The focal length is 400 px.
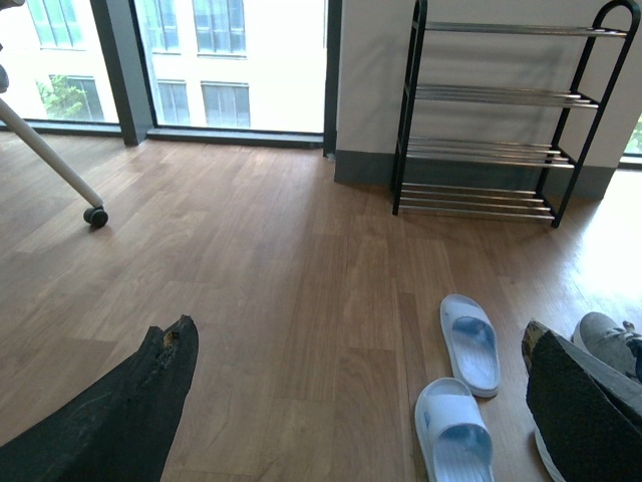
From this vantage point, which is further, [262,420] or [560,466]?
[262,420]

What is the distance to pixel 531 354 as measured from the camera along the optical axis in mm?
96

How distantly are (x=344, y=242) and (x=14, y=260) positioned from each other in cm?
83.0

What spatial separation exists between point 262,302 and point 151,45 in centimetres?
145.4

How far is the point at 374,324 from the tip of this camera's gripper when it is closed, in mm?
737

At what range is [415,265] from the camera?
3.247 feet

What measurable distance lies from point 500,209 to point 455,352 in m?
0.67

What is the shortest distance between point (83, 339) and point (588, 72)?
142.2 cm

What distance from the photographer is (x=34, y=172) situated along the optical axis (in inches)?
56.97

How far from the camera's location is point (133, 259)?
3.280 ft

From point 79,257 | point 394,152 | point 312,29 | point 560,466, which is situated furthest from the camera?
point 312,29

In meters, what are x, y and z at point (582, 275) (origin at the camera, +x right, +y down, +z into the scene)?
(0.635, 0.070, 0.963)

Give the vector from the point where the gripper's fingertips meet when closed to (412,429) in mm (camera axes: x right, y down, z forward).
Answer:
(138, 269, 534)

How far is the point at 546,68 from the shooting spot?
1113mm

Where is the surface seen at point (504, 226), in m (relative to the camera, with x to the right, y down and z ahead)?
(0.533, -0.059, 1.158)

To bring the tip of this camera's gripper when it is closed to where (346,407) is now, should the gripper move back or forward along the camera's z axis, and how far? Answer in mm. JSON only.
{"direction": "forward", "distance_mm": 561}

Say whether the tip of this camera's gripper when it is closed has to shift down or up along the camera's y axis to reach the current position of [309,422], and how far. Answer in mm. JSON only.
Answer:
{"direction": "down", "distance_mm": 259}

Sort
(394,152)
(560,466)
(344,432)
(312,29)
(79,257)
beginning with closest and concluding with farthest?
1. (560,466)
2. (344,432)
3. (79,257)
4. (394,152)
5. (312,29)

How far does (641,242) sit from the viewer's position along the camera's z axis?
1091 millimetres

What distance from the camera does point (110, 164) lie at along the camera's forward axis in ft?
4.99

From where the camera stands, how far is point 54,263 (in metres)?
0.98

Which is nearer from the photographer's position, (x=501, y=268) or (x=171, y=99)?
(x=501, y=268)

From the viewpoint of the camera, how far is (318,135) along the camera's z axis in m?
1.78

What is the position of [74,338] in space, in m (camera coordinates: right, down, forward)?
(-0.475, 0.178, 0.768)

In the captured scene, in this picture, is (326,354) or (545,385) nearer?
(545,385)

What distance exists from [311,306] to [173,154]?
43.02 inches

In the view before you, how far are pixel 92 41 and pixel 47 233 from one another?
1.13 metres
